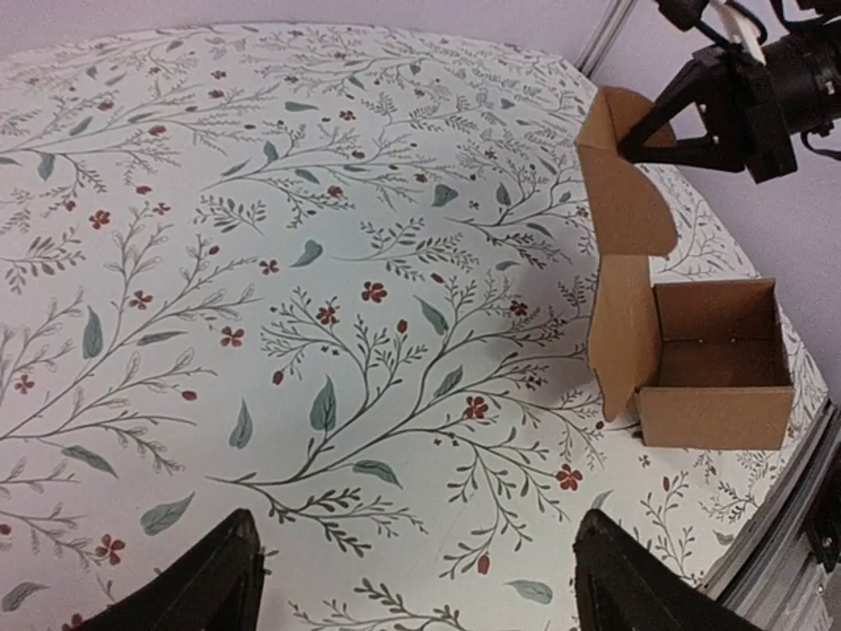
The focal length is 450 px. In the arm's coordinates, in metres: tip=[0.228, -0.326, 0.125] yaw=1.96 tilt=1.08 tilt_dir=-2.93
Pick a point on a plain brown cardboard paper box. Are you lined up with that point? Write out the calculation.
Plain brown cardboard paper box: at (690, 354)
Spot straight below the gripper: (337, 562)
Offset right in the image ≈ 0.265 m
Offset up in the image ≈ 0.144 m
Image right, in the arm's axes = (cos(yaw), sin(yaw)) = (cos(1.96), sin(1.96)) = (-0.379, 0.925)
Image up, in the arm's axes = (-sin(yaw), cos(yaw)) = (-0.925, -0.379)
Move = offset right * image right + offset up * image up = 0.265 * (-0.379, 0.925) + 0.144 * (-0.925, -0.379) = (-0.234, 0.191) m
Target = tip + move = (0.228, -0.326) + (-0.234, 0.191) = (-0.006, -0.135) m
Length of the move = sqrt((-0.234)^2 + 0.191^2) = 0.302 m
Lined up (within 0.02 m)? 0.302 >= 0.02, so no
